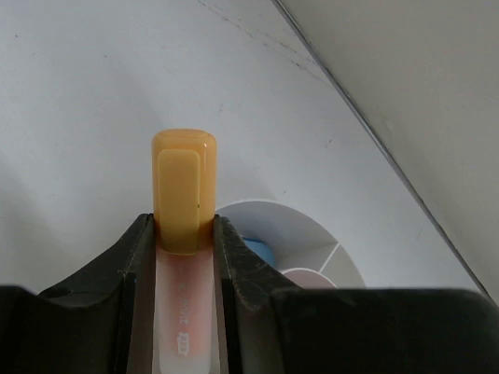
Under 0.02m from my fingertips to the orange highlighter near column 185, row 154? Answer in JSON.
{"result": false}
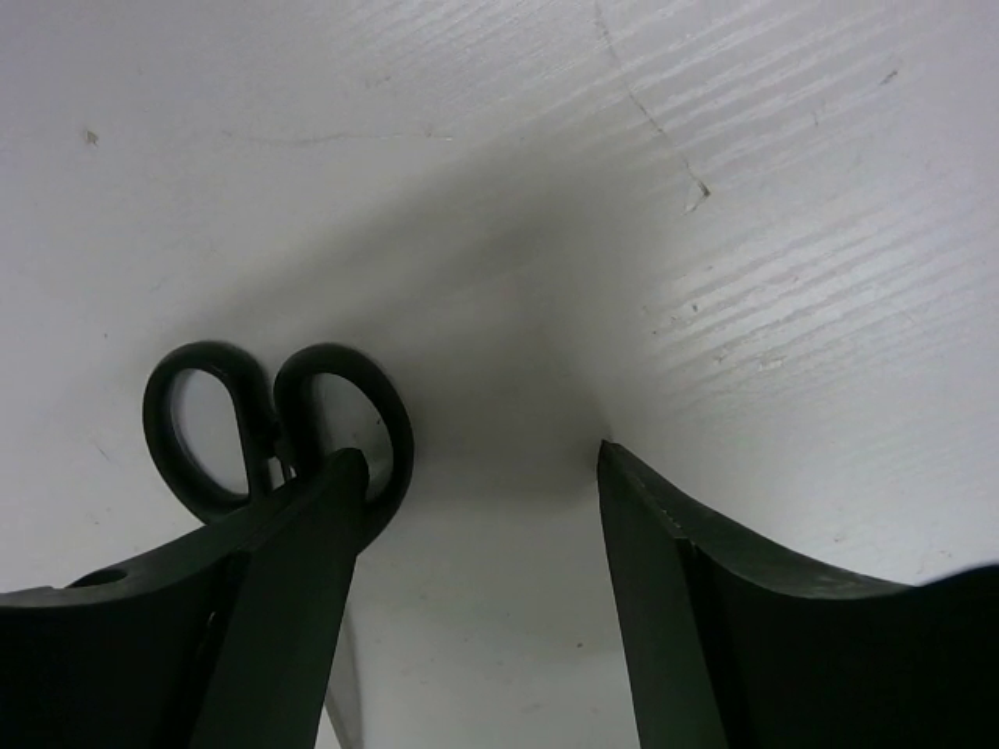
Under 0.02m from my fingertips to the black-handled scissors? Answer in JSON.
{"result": false}
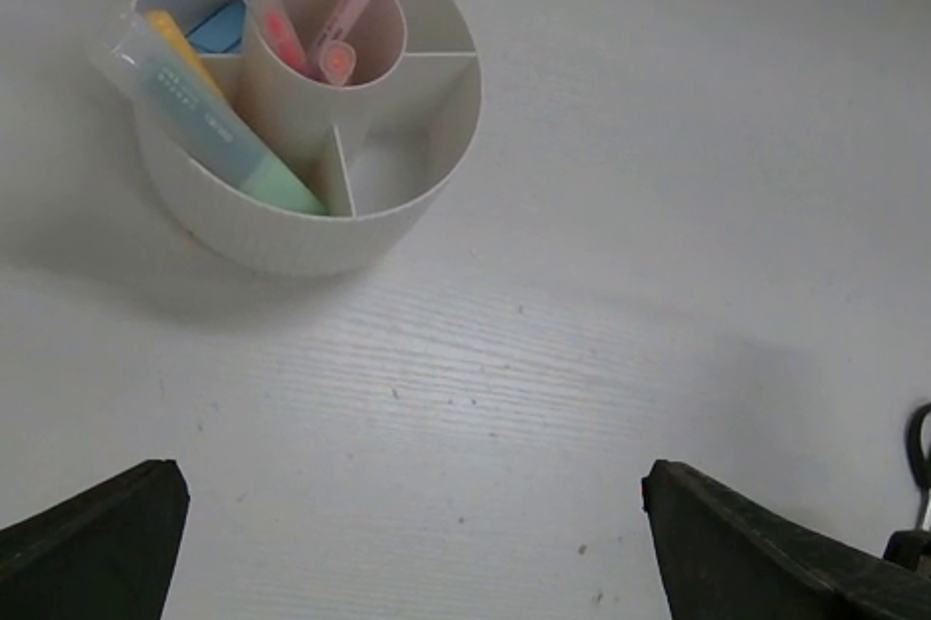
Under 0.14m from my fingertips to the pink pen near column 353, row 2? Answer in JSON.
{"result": false}
